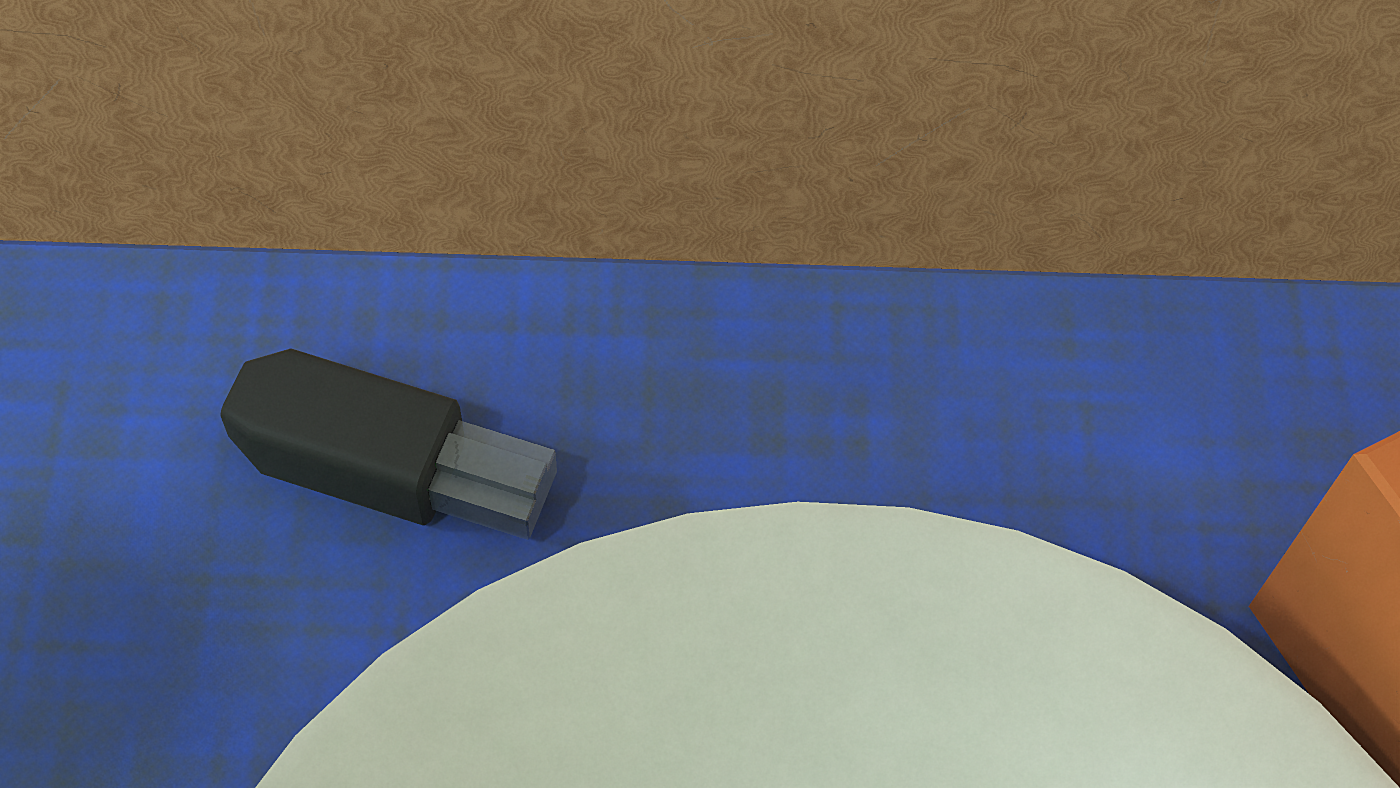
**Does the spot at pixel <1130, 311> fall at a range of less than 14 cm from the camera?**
No

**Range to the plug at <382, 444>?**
28.9 cm

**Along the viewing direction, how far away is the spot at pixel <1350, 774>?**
26.2 cm

